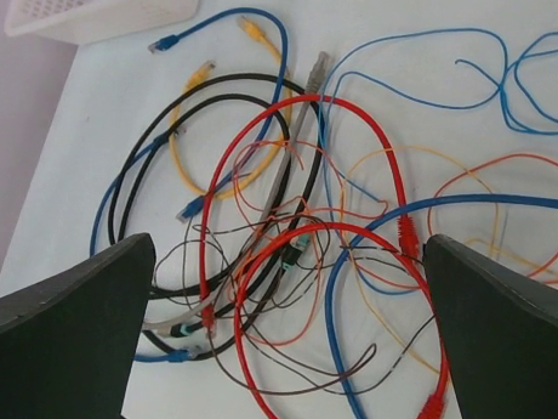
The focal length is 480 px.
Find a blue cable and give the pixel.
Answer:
(505, 200)

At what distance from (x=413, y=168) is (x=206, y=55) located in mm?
313

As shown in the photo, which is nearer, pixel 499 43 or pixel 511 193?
pixel 511 193

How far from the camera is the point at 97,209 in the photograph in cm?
62.8

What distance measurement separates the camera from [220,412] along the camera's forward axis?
1.434ft

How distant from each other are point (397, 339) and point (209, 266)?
0.677 ft

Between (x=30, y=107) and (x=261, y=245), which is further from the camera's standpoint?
(x=30, y=107)

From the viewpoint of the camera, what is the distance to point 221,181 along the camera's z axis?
0.492 metres

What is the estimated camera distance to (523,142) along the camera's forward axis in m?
0.337

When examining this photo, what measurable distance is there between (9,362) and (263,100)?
0.442 metres

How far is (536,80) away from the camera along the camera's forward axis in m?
0.341

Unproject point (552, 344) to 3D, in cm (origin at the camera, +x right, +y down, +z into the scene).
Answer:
(4.5, 2.2, 7.6)

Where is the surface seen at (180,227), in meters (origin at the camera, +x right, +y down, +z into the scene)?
(-0.108, 0.019, 0.524)

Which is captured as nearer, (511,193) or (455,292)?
(455,292)

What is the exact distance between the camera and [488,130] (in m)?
0.354

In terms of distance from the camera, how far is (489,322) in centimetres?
10.1

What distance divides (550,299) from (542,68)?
1.026 ft

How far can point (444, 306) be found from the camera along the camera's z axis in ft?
0.432
